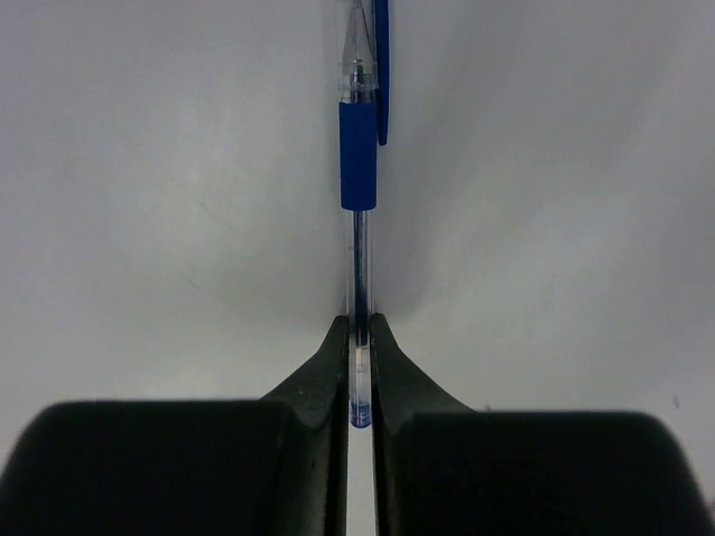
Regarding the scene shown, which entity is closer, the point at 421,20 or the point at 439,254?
the point at 421,20

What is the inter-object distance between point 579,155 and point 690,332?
0.081 m

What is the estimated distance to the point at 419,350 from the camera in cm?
15.5

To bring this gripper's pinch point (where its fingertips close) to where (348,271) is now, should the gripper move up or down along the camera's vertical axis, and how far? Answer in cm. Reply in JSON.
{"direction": "up", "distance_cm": 1.8}

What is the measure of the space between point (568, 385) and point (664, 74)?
4.20 inches

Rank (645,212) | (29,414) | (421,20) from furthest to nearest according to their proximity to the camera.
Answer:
(29,414), (645,212), (421,20)

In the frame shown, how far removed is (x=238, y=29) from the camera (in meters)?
0.112

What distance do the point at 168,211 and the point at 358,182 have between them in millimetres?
59

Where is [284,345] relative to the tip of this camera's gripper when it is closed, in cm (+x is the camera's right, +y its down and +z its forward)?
(-2.6, 0.8, 0.4)

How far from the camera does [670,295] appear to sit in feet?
0.481

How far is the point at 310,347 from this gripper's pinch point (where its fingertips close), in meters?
0.020

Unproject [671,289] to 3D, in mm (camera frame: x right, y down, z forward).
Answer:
(104, 7, 146)

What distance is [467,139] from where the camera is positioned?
124 mm

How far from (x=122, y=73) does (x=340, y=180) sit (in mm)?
64

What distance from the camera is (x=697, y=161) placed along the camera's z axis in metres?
0.128

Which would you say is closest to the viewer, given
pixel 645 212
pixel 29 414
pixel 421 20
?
pixel 421 20

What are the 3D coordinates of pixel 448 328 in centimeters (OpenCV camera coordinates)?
(2.9, 2.0, 15.1)

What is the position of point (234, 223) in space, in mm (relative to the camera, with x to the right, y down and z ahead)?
(-40, -14, 134)

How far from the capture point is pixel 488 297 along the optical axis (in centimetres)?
14.6

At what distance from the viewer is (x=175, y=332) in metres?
0.150

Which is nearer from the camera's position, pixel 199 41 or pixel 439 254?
pixel 199 41

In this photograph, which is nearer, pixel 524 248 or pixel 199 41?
pixel 199 41

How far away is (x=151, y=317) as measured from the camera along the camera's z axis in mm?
147

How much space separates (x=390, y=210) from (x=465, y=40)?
0.050m

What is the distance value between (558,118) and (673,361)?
0.103m

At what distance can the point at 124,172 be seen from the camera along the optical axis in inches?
4.98

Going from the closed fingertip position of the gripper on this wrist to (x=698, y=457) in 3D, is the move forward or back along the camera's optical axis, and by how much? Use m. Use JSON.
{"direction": "forward", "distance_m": 0.030}
